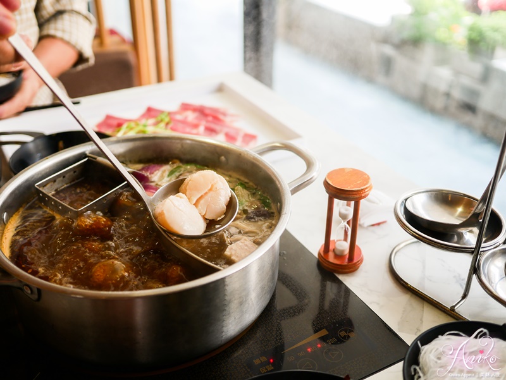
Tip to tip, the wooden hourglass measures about 4 inches.
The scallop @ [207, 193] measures 2 inches across.
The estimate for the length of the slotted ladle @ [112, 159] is 11 inches.
